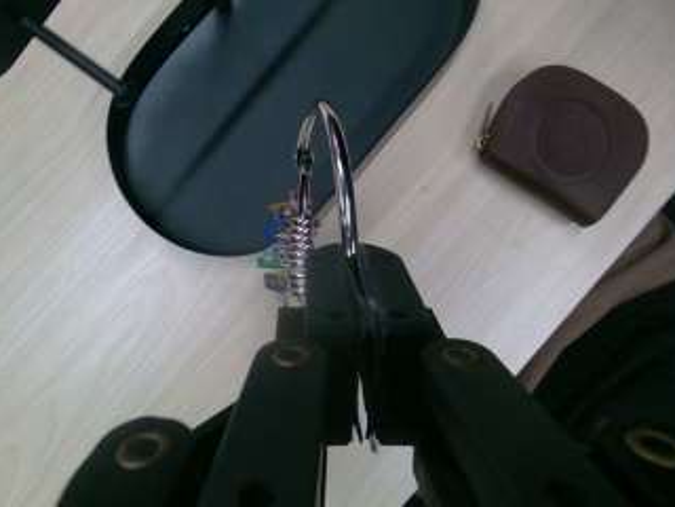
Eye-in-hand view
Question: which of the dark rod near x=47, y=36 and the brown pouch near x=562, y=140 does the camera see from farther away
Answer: brown pouch

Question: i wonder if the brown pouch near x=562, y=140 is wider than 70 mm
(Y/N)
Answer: Y

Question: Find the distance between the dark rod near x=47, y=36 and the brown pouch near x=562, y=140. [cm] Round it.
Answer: 31

